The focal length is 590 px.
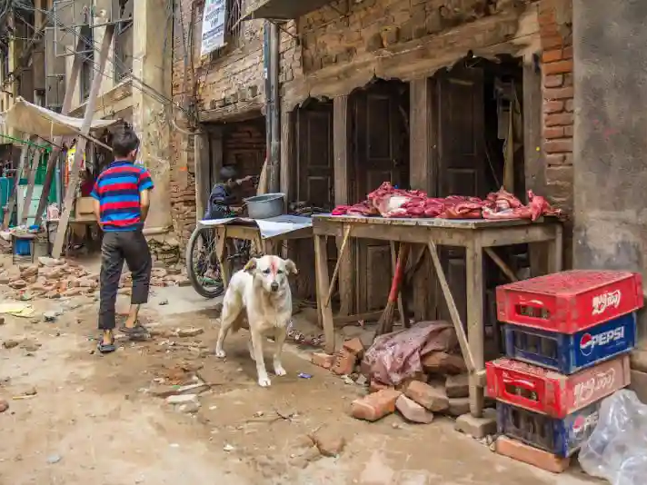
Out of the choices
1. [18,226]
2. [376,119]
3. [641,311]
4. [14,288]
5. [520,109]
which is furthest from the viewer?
[18,226]

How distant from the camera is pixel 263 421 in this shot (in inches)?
161

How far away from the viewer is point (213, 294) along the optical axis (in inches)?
334

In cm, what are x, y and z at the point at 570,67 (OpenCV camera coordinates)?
(182, -129, 435)

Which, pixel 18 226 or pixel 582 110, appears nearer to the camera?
pixel 582 110

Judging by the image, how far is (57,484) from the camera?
320cm

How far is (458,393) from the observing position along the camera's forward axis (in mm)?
4244

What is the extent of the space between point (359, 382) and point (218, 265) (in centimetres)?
451

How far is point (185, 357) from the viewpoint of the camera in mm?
5695

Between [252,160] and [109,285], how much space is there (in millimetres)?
5610

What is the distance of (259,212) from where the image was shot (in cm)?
722

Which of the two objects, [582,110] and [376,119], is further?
[376,119]

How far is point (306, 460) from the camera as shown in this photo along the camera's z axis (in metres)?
3.50

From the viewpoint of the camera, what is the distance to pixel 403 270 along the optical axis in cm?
550

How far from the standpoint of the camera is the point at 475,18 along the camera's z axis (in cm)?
516

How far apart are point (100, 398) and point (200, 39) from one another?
304 inches

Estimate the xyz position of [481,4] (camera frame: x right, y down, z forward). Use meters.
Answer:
(1.37, -2.06, 5.10)

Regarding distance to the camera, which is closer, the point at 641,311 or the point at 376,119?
the point at 641,311

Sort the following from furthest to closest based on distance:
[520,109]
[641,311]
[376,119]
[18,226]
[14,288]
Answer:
[18,226]
[14,288]
[376,119]
[520,109]
[641,311]

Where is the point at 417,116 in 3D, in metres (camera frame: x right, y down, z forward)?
(0.94, -1.25, 5.84)

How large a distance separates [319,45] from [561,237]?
409cm

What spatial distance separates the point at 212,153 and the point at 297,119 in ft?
11.4

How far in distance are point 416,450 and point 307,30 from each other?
546 centimetres
